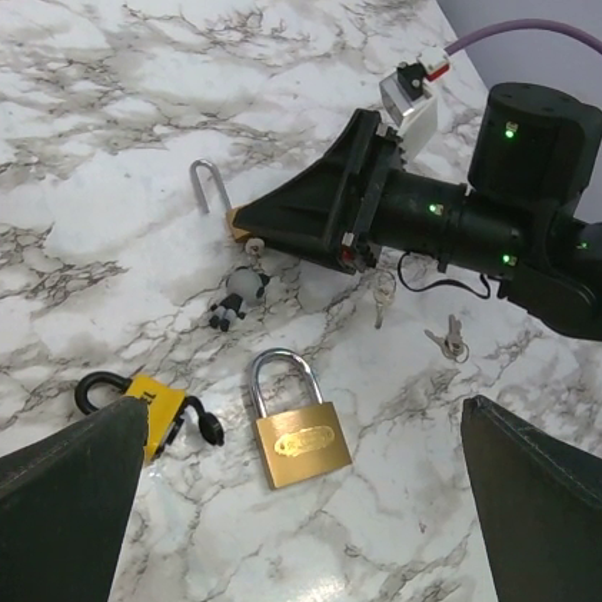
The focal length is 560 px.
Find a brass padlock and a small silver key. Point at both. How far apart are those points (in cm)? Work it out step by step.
Brass padlock: pixel (301, 439), depth ~ 40.4 cm
Small silver key: pixel (383, 285), depth ~ 52.0 cm
Gap across the image ~ 14.2 cm
Depth gap = 52.0 - 40.4 = 11.6 cm
Straight-line distance = sqrt(gap across the image**2 + depth gap**2) = sqrt(14.2**2 + 11.6**2) = 18.3 cm
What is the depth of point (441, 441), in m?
0.487
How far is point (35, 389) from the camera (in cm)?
34.5
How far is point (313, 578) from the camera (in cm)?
38.7
